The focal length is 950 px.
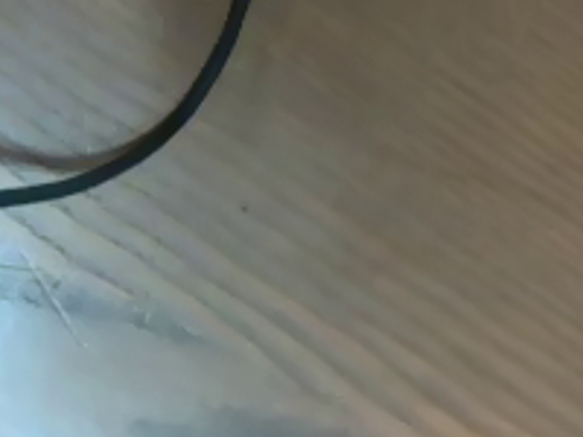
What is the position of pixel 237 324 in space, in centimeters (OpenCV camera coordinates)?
(-1.6, 3.0, 27.1)

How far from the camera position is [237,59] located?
25.6cm

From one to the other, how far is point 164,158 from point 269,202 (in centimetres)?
3.2

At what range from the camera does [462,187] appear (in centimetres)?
27.4

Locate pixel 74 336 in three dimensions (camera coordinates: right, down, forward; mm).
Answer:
(-61, 33, 265)

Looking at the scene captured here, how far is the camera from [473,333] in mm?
283

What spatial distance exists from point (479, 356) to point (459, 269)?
28 mm

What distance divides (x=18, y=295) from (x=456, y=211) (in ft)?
0.411

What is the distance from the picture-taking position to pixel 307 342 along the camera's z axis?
276 millimetres

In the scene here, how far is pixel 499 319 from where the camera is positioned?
0.931 ft

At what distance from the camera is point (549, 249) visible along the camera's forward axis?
0.924 feet

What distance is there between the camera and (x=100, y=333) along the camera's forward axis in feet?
0.872

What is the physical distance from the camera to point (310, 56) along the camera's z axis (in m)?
0.259

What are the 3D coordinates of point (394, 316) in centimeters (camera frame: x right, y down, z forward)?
(3.0, 2.8, 27.8)

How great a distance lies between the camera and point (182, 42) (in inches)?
9.94
